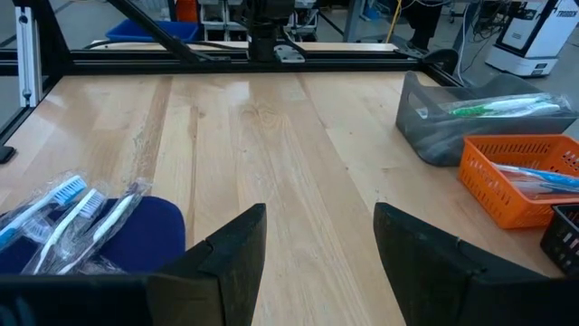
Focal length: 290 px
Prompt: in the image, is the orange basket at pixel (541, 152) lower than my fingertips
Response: No.

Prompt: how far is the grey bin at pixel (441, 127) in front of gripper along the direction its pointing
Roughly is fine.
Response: Roughly 27 centimetres ahead of the tips.

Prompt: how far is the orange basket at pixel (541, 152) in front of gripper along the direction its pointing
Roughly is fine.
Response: Roughly 27 centimetres ahead of the tips.

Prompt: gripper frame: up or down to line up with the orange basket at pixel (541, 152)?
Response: Go down.

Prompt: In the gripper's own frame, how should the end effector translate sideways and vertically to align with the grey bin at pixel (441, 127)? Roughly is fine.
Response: You'd move 18 centimetres to the right and 3 centimetres down.

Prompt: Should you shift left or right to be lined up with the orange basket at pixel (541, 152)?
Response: Going by the photo, right.

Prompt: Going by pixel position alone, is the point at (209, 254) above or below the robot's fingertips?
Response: The point at (209, 254) appears below the robot's fingertips in the frame.

